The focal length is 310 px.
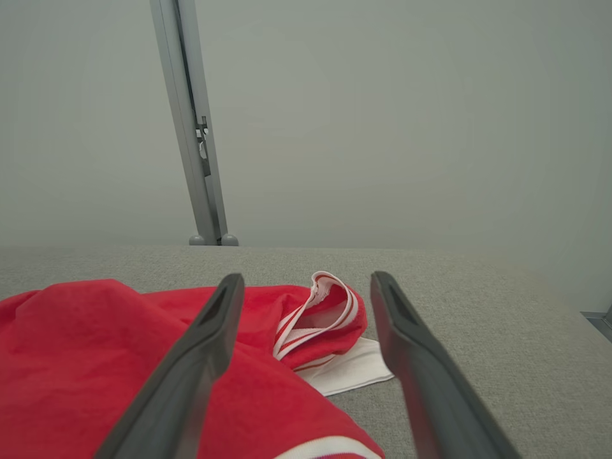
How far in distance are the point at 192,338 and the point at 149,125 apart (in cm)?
67.5

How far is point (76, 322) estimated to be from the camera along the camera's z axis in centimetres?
22.3

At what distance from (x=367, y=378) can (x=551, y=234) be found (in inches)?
25.95

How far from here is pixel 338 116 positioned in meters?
0.612

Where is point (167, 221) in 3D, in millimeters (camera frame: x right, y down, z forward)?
(-321, -18, 735)

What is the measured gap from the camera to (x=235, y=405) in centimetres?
15.4

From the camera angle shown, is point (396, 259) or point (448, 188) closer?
point (396, 259)

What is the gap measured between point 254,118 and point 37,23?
42.0cm

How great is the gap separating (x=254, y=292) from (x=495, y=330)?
229 millimetres

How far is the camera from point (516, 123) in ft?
1.919

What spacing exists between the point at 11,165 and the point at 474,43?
0.970 m

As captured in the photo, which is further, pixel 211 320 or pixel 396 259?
pixel 396 259

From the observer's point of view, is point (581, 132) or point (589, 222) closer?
point (581, 132)

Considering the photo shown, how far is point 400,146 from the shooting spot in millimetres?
624

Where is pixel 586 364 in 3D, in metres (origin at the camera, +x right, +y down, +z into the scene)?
(0.245, 0.117, 0.260)

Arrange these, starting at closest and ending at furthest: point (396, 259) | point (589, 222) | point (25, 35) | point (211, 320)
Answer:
1. point (211, 320)
2. point (396, 259)
3. point (25, 35)
4. point (589, 222)

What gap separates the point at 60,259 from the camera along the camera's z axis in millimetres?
413

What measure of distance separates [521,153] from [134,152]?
2.530 feet

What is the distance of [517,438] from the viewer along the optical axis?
0.639ft

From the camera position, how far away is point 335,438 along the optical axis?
0.457ft

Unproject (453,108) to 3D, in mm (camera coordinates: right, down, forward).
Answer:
(267, -219, 585)

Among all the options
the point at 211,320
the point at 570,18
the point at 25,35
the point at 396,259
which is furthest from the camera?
the point at 25,35

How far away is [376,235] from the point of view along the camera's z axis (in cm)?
71.6
